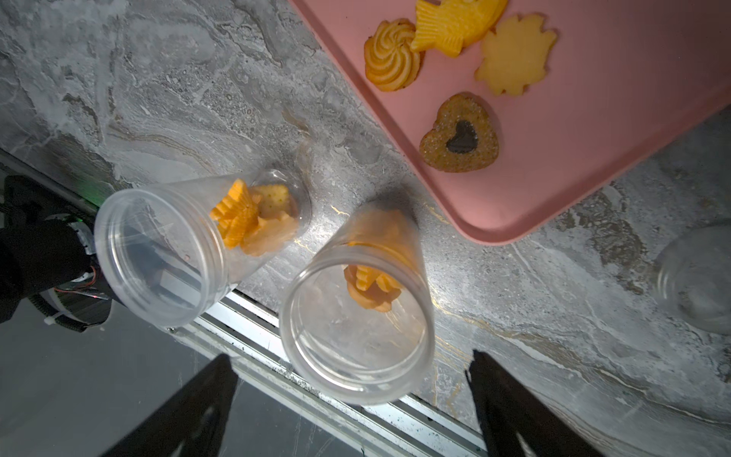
Give me the in-plane correction for aiming the gripper at the pink tray near column 638, row 78. Reply in plain English.
Answer:
Translate 17.7 centimeters to the right and 9.2 centimeters up.
What is the distance that the fingertips are from the swirl near column 392, row 61? Reply in plain English.
Answer:
I'd put it at 17.5 centimeters.
What's the depth to the pink tray near column 638, row 78? Reply in plain English.
Answer:
Roughly 16.0 centimeters.
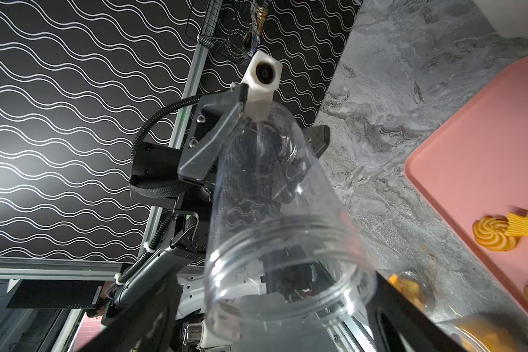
What is the distance that the fingertips are from the swirl near column 489, row 229? Reply in plain English.
Answer:
I'd put it at 32.8 centimeters.
What's the depth to the pink tray near column 489, row 166? Reply in plain English.
Answer:
Roughly 28.5 centimeters.
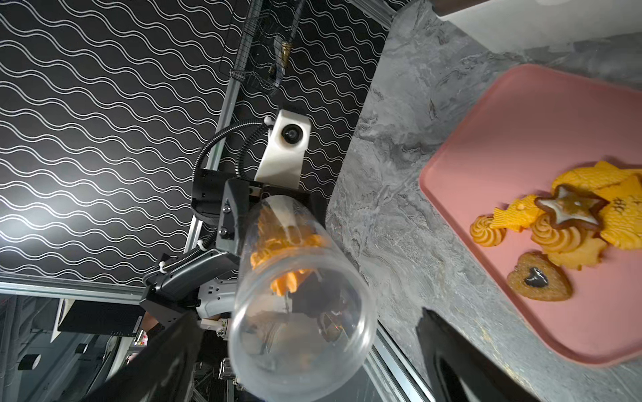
What is the distance that the fingertips are from the pink tray near column 549, row 122? Reply in plain English.
Answer:
I'd put it at 38.2 centimeters.
